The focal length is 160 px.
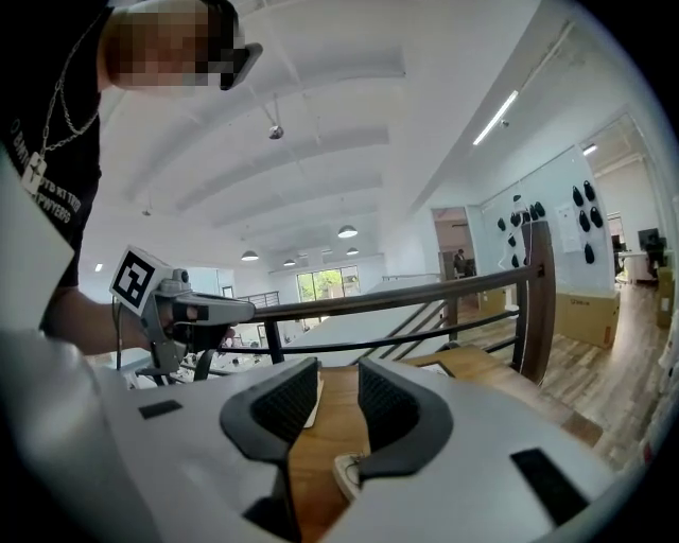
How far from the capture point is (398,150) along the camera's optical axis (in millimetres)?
2227

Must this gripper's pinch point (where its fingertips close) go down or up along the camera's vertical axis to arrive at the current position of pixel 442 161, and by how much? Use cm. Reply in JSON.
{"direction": "up", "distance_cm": 120.6}

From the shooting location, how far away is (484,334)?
5.884ft

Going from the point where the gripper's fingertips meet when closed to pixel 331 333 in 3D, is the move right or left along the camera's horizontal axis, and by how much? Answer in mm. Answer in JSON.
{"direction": "left", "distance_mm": 118}

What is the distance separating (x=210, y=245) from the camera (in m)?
4.24

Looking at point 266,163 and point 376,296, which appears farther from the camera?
point 266,163

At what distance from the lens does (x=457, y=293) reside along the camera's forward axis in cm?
62.1

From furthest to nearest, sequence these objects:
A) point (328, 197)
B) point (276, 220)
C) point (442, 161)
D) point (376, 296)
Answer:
1. point (276, 220)
2. point (328, 197)
3. point (442, 161)
4. point (376, 296)

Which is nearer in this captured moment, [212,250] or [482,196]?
[482,196]

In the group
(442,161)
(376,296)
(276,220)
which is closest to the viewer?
(376,296)

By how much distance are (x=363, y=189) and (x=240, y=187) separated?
302.9 cm

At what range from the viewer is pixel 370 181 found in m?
3.70

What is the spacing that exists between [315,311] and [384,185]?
397.2cm

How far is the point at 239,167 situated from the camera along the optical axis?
252.5cm

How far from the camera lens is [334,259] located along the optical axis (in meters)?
6.08

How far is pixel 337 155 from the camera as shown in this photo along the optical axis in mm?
2758

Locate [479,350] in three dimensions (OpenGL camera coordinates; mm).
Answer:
(548, -296, -482)

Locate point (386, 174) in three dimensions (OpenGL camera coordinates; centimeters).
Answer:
(105.4, 233.0, -323.6)

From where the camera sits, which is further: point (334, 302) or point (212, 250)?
point (212, 250)

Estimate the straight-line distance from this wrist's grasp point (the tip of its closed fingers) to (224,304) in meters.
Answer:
0.16

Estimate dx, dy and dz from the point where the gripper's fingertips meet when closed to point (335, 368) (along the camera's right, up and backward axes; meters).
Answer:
(-0.014, -0.337, -0.511)

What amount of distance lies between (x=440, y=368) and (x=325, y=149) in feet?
11.59

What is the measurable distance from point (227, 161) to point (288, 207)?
203.0 centimetres

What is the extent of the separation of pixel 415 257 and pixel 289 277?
4.93 metres

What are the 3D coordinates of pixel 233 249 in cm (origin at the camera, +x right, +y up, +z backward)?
(-378.3, 92.7, -502.1)

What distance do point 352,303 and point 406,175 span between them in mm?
2537

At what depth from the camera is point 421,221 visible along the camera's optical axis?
2.88m
